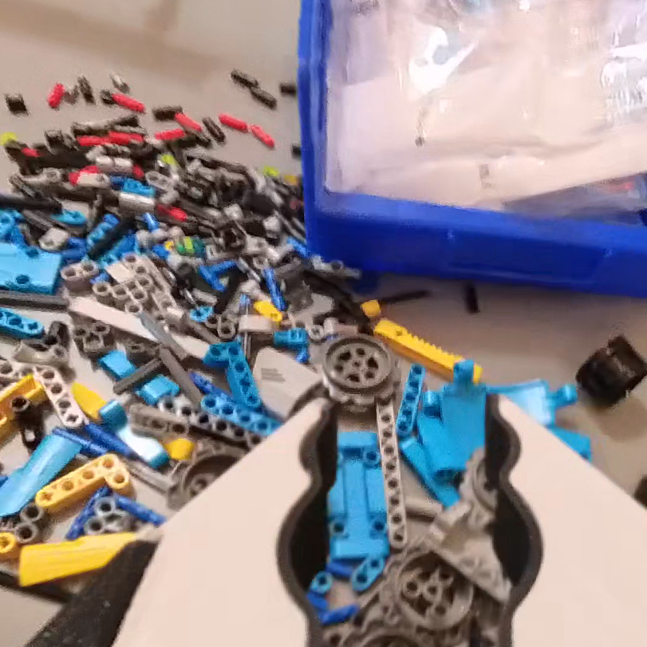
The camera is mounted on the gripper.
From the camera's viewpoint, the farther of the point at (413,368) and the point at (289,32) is the point at (289,32).
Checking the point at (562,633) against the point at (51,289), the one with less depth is the point at (562,633).
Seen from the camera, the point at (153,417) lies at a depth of 26.6 cm.
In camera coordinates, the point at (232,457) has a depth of 25.5 cm.
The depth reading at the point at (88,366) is 29.8 cm.
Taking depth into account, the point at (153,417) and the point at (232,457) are 3.6 cm apart.
